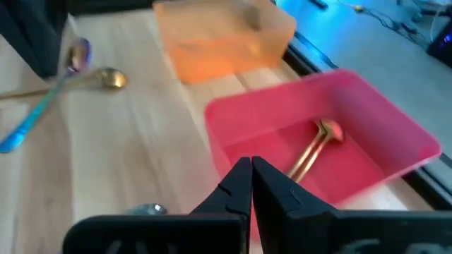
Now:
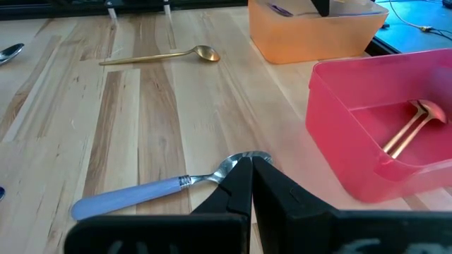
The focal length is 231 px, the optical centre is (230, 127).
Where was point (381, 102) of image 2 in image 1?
[289, 122]
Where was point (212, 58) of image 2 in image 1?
[117, 83]
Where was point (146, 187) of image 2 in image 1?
out of view
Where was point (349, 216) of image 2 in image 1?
on the gripper
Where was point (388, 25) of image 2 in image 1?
[326, 5]
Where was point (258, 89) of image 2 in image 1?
[167, 118]
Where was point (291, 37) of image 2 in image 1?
[199, 56]
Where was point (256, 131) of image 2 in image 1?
[159, 173]
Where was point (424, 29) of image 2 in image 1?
[356, 8]
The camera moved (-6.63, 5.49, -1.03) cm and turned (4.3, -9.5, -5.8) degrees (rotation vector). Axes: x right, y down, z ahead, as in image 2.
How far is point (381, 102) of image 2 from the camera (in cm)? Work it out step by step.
Same point in image 1: (289, 122)
Lens distortion: small
With the camera's turn undone = (289, 122) rotated by (-4.3, 9.5, 5.8) degrees = (331, 148)
Shift in x = 331 - 381 = -50 px
Pixels from centre = 331 - 230 = 101 px
Depth = (focal length * move right - pixels from centre * move ahead) / shift = (231 * (-6.63) - 101 * (-1.03)) / (-50) = (-1531.53 - (-104.03)) / (-50) = -1427.5 / (-50) = 28.6 cm
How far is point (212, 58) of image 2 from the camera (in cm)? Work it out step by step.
Same point in image 1: (117, 83)
Lens distortion: small
With the camera's turn undone = (117, 83) rotated by (-4.3, 9.5, 5.8) degrees = (166, 94)
Shift in x = 166 - 212 = -46 px
Pixels from centre = 166 - 230 = -64 px
Depth = (focal length * move right - pixels from centre * move ahead) / shift = (231 * (-6.63) - (-64) * (-1.03)) / (-46) = (-1531.53 - 65.92) / (-46) = -1597.45 / (-46) = 34.7 cm
